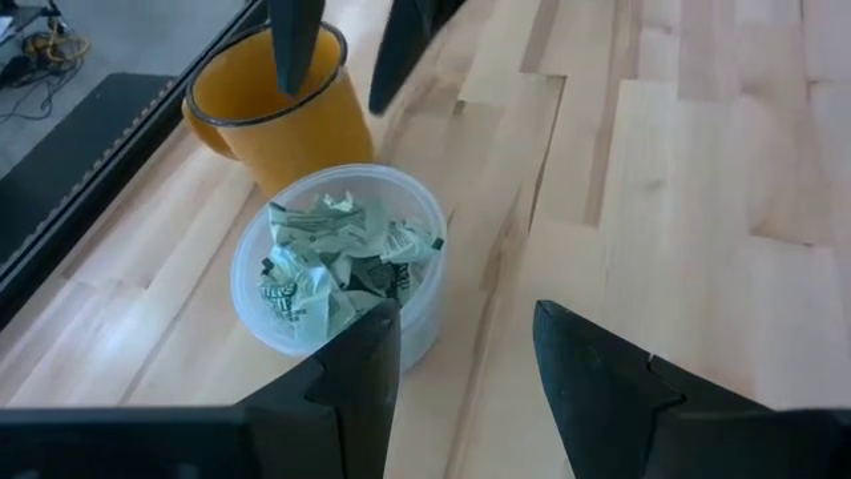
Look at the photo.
### Report the distance the amber mug seen at x=294, y=135 lies ahead of the fingertips along the gripper's heading. Roughly is fine.
18 centimetres

### What translation, sideways and vertical only, points the jaws at the translucent bin cup seen at x=367, y=180? Roughly is fine.
left: 4 centimetres, up: 1 centimetre

### Is the closest approach of the TCP's axis to the amber mug seen at x=294, y=135 within 5 centimetres? Reply YES or NO.
NO

### Robot self-check: advance 8 centimetres in gripper direction; still short of the translucent bin cup seen at x=367, y=180? Reply YES or NO.
YES

